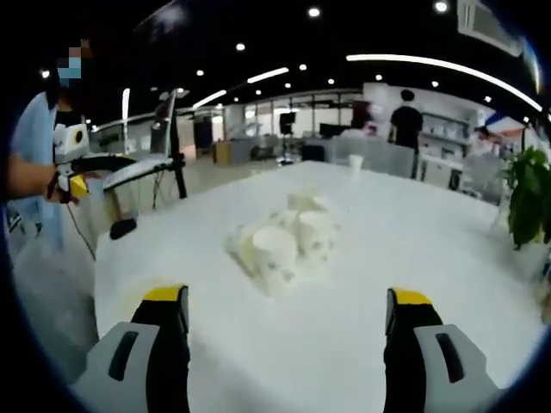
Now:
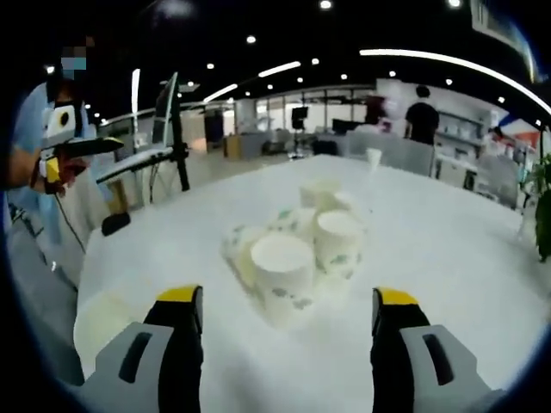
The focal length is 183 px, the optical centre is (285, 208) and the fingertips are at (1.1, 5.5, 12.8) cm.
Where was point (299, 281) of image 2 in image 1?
[288, 268]
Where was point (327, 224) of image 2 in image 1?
[306, 221]
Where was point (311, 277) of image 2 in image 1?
[295, 262]
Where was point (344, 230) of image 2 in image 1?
[321, 226]
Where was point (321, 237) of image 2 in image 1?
[302, 230]
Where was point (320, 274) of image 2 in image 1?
[302, 259]
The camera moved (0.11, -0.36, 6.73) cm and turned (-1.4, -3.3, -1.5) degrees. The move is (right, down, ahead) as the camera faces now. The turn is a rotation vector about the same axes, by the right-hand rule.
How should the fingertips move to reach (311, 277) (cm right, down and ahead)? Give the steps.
Match in image 1: (295, 262)
Lens distortion: too large to triangulate
Estimated depth ≈ 15.0 cm
Right of the camera ≈ 2.3 cm
Down from the camera ≈ 6.0 cm
From the fingertips = (right, down, depth) - fingertips = (2.3, 6.0, 15.0) - (1.1, 5.5, 12.8) = (1.2, 0.5, 2.2) cm
Between the fingers? no
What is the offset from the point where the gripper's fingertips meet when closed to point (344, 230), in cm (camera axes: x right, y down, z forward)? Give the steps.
Match in image 1: (321, 226)
Lens distortion: too large to triangulate
Estimated depth ≈ 18.1 cm
Right of the camera ≈ 6.2 cm
Down from the camera ≈ 2.2 cm
From the fingertips = (right, down, depth) - fingertips = (6.2, 2.2, 18.1) - (1.1, 5.5, 12.8) = (5.1, -3.3, 5.3) cm
Between the fingers? no
